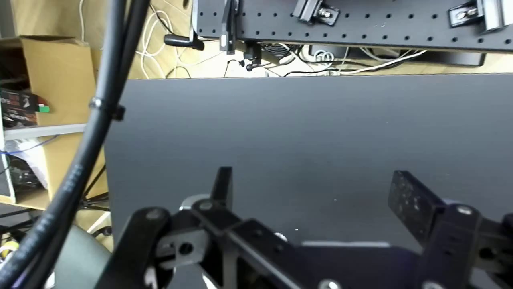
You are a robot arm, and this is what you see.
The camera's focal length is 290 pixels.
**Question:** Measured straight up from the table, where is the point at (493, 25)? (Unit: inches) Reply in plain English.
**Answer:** Its height is 1.2 in.

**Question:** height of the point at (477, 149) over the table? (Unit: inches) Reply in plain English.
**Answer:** Its height is 0.0 in.

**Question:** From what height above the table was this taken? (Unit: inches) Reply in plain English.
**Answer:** The camera is at 20.2 in.

